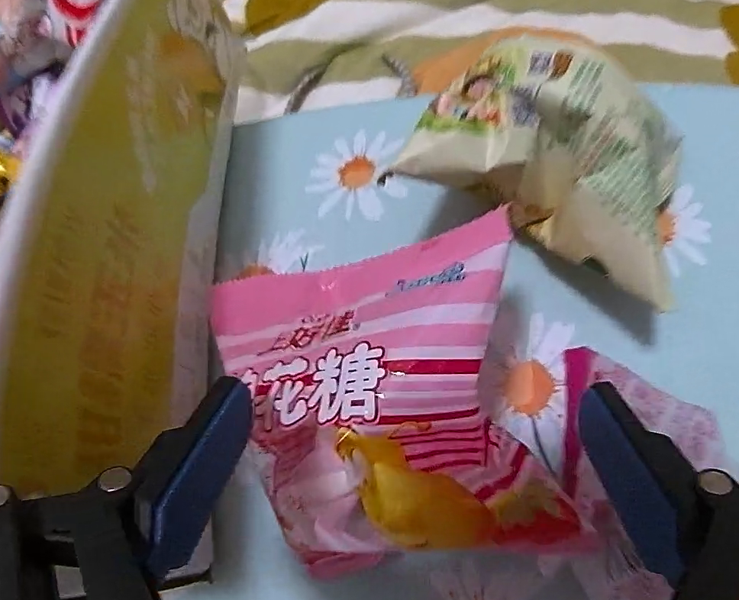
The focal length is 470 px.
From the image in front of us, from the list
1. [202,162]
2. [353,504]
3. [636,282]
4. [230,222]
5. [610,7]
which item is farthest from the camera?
[610,7]

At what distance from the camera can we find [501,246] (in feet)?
0.395

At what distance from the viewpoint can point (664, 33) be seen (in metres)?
0.419

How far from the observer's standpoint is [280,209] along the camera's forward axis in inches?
9.02

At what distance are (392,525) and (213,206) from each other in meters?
0.170

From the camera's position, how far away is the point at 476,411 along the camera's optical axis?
0.380 ft

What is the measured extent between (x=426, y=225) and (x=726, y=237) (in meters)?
0.144

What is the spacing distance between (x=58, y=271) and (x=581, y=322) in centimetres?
18.5

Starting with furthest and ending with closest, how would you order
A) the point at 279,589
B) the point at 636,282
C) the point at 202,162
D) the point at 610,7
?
the point at 610,7 → the point at 202,162 → the point at 279,589 → the point at 636,282

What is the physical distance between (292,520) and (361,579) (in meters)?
0.065

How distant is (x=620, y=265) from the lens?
0.467 feet

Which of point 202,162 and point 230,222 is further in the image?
point 230,222

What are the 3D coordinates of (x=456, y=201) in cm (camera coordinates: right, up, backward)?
(4.0, 4.5, -20.8)

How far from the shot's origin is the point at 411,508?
4.07 inches

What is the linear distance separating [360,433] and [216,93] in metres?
0.192

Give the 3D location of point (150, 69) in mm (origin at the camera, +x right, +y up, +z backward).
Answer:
(-87, 85, -149)

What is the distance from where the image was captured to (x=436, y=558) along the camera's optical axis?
0.158m

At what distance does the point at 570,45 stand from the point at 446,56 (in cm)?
37.0

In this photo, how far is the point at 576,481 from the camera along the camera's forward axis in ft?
0.475

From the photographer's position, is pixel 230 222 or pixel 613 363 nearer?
pixel 613 363

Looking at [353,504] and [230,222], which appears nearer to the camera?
[353,504]

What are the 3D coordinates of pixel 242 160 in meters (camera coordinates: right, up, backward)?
(-0.072, 0.076, -0.247)

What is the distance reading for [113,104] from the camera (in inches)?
5.12
